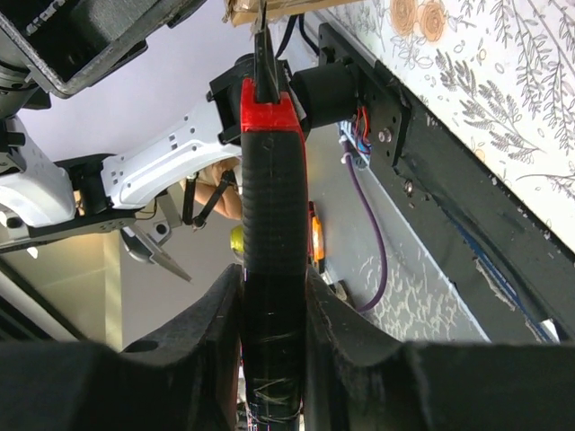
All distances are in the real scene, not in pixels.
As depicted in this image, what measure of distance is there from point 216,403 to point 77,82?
0.441 feet

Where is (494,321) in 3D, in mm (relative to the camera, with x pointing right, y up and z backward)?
(162, -83, -307)

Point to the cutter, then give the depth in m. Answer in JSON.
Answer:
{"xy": [273, 189], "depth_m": 0.104}

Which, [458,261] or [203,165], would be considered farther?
[203,165]

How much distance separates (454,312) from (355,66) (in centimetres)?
26.0

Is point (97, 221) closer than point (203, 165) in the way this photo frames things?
No

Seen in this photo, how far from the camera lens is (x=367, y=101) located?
0.402 meters

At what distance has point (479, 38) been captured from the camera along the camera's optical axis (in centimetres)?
24.6

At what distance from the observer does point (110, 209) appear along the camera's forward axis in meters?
0.480

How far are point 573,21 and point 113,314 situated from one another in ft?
13.610

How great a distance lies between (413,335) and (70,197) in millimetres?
440

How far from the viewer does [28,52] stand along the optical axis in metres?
0.143

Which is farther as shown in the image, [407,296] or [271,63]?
[407,296]

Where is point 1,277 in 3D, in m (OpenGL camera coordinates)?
(-2.158, -0.464, -2.816)

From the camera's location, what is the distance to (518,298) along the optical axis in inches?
10.86

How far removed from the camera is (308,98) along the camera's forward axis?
0.396 meters

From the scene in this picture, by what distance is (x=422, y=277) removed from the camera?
15.92 inches

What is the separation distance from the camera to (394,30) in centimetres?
33.4
